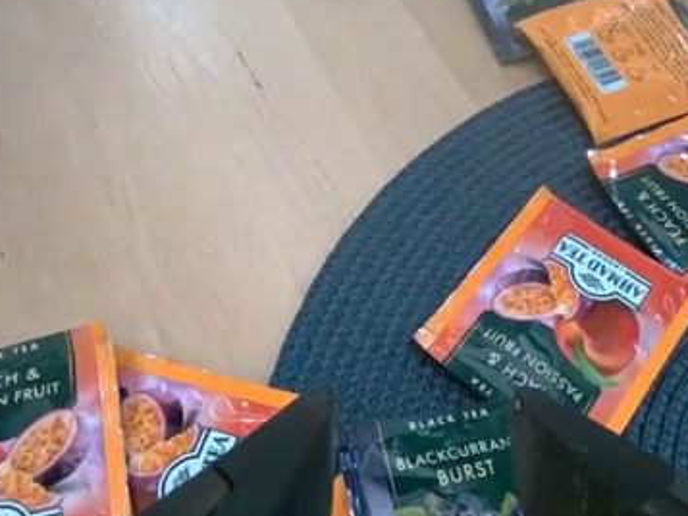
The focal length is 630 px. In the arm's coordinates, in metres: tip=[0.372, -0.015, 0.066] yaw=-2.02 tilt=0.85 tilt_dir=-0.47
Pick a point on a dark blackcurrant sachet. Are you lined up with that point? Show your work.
Dark blackcurrant sachet: pixel (442, 505)
Where the gripper would land if lowered straight down: (403, 500)
Offset right in the image ≈ 0.010 m
Offset up in the image ≈ -0.002 m
Image right, in the arm's axes = (cos(yaw), sin(yaw)) = (cos(-2.02), sin(-2.02)) = (-0.434, -0.901)
Image up, in the arm's axes = (-sin(yaw), cos(yaw)) = (0.901, -0.434)
Move = offset right × image right + offset up × image up = 0.010 × (-0.434, -0.901) + (-0.002) × (0.901, -0.434) = (-0.006, -0.008) m
Goal = tip + move = (0.372, -0.015) + (-0.006, -0.008) = (0.366, -0.023) m
Length of the move = √((-0.006)² + (-0.008)²) = 0.010 m
Lined up (within 0.02 m)? 0.010 < 0.02, so yes
